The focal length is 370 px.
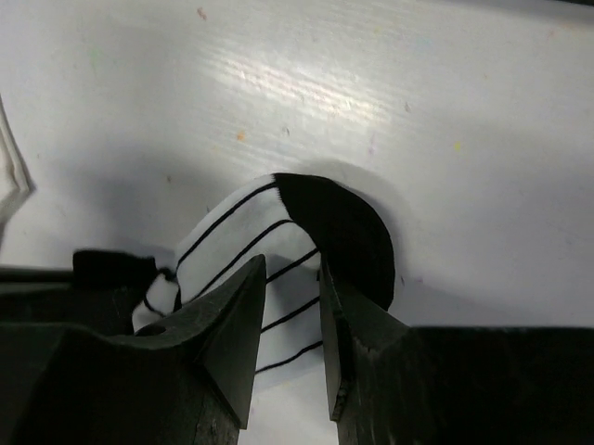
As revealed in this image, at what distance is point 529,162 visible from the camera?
12.8 cm

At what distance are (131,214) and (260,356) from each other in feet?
0.319

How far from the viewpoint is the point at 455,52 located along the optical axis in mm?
130

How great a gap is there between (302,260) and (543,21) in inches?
4.77

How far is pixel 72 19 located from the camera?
0.180m

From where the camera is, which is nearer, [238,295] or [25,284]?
[238,295]

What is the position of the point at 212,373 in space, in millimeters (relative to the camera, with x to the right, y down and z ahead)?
(-17, 28, 68)

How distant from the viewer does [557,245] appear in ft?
0.424

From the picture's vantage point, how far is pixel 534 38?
0.122 meters

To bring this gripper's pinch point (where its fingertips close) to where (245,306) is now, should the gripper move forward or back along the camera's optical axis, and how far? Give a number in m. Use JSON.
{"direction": "back", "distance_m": 0.046}

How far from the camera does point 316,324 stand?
15.8cm

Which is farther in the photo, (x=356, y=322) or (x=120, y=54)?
(x=120, y=54)

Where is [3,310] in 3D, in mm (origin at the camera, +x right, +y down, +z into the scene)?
(-111, 33, 133)

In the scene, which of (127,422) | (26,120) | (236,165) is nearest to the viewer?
(127,422)

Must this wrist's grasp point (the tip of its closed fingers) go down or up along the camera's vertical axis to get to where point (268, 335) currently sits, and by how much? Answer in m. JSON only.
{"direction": "down", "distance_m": 0.034}

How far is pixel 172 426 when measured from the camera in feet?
0.186

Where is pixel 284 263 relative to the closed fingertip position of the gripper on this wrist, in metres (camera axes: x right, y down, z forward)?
(-0.003, 0.000, 0.008)

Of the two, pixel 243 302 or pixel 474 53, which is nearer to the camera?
pixel 243 302

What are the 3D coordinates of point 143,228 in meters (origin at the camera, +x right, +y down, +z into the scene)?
(-0.083, 0.004, 0.186)

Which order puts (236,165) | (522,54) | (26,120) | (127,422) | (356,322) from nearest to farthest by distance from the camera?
(127,422)
(356,322)
(522,54)
(236,165)
(26,120)

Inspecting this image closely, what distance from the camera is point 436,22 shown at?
5.14 inches

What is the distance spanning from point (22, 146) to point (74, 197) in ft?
0.149

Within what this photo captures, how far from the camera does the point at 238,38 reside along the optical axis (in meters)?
0.155

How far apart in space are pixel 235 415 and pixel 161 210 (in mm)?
118

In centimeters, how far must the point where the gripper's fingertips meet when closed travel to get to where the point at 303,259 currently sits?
0.7

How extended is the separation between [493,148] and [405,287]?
63mm

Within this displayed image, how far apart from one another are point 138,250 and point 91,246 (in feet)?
0.107
